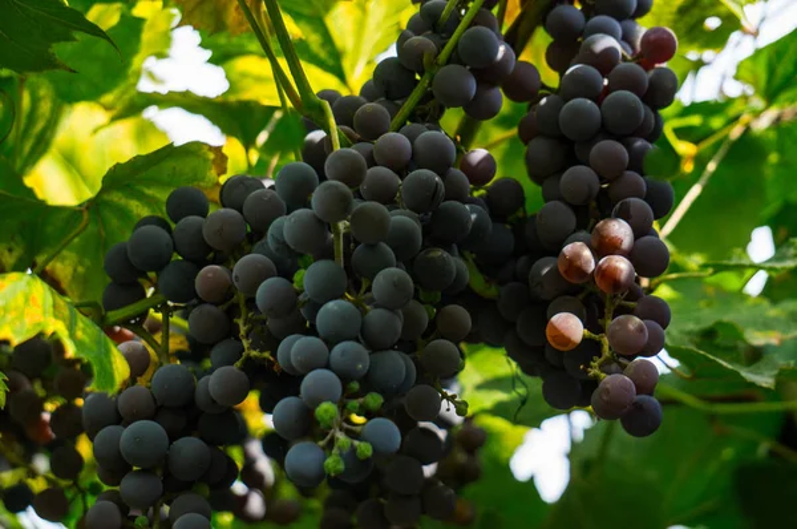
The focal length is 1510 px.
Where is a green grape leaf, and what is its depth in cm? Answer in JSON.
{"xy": [211, 109], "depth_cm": 59.1}
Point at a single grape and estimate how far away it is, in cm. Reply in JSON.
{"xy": [613, 396], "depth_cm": 44.2}
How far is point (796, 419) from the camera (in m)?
0.634
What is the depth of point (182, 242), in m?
0.473
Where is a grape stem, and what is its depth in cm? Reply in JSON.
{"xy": [706, 176], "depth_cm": 61.6}
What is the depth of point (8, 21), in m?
0.485
